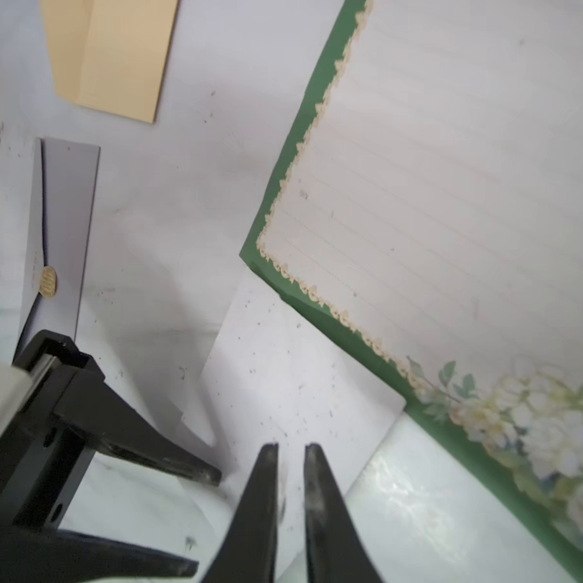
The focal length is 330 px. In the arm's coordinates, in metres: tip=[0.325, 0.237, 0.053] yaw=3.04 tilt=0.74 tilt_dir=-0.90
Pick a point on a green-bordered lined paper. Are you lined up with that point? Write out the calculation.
Green-bordered lined paper: at (489, 176)
Going straight down, the gripper lands at: (348, 419)
Error right in the picture ≈ 0.050 m
Error up in the picture ≈ 0.082 m
Picture right, in the arm's axes = (cos(yaw), sin(yaw)) = (cos(3.04), sin(3.04)) = (-0.995, 0.101)
Picture up, in the arm's axes = (-sin(yaw), cos(yaw)) = (-0.101, -0.995)
Move = error right × picture right + error up × picture up = 0.050 × (-0.995, 0.101) + 0.082 × (-0.101, -0.995) = (-0.058, -0.077) m
Target = tip + move = (0.325, 0.237) + (-0.058, -0.077) = (0.267, 0.160) m
Distance to move = √((-0.058)² + (-0.077)²) = 0.096 m
Lined up (within 0.02 m)? 0.096 ≥ 0.02, so no
